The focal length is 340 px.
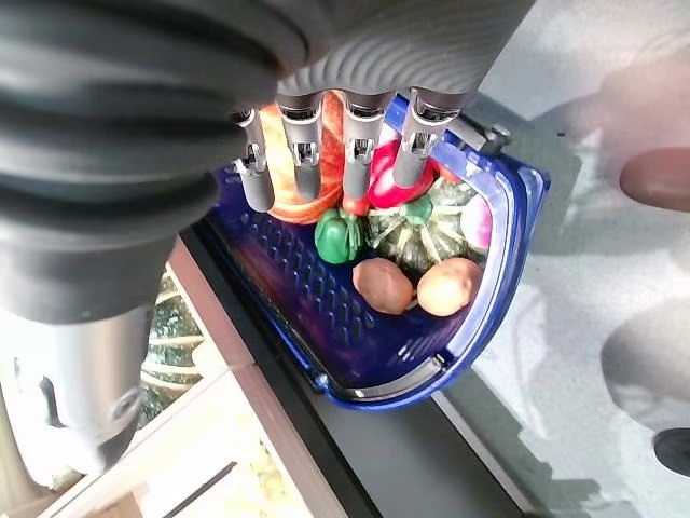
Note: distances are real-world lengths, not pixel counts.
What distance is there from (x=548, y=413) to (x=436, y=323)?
13.87 inches

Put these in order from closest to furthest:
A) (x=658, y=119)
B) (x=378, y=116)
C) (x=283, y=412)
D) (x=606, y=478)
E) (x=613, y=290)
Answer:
1. (x=378, y=116)
2. (x=283, y=412)
3. (x=658, y=119)
4. (x=613, y=290)
5. (x=606, y=478)

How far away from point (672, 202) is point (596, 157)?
0.106m

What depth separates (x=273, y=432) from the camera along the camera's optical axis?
0.345 metres

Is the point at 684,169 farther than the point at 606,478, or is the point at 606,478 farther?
the point at 606,478

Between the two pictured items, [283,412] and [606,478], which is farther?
[606,478]

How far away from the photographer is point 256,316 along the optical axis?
0.442 m

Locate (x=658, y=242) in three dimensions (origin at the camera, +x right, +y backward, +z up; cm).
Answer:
(44.2, -45.7, 4.7)

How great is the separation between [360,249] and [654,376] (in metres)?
0.468

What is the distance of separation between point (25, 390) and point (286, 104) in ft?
0.350

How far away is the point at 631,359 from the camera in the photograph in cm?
51.2

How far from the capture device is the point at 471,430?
0.699 metres

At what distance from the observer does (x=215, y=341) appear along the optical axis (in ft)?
1.239

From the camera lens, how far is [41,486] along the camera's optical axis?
447 mm

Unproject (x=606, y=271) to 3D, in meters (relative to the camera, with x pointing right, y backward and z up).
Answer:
(0.406, -0.502, 0.009)

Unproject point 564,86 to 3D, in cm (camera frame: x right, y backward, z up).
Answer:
(32.6, -47.2, 26.4)

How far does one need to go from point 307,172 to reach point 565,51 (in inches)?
20.31

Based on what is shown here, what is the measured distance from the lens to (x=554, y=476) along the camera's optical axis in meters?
0.623

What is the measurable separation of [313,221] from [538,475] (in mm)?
628

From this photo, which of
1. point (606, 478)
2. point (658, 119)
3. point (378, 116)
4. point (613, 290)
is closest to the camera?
point (378, 116)

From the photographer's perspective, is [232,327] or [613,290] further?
[613,290]

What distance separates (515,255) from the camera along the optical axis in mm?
244

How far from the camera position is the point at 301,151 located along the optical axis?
0.150 m
